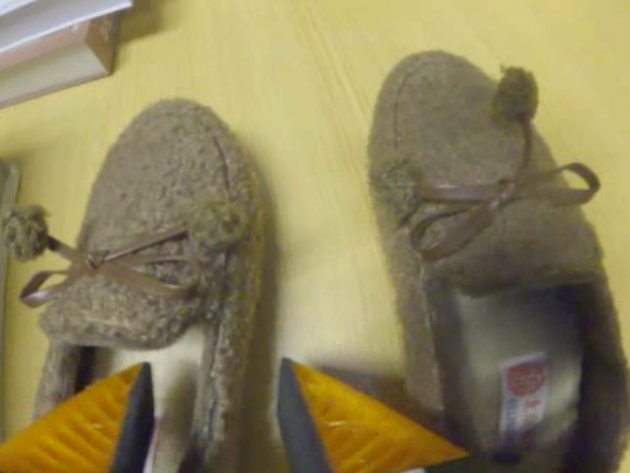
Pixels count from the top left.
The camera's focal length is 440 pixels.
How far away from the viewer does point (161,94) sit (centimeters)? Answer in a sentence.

The camera is 26.7 centimetres from point (161,94).

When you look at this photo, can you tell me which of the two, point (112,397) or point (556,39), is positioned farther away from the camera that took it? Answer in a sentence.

Point (556,39) is further.

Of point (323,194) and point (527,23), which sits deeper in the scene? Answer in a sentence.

Point (527,23) is farther.

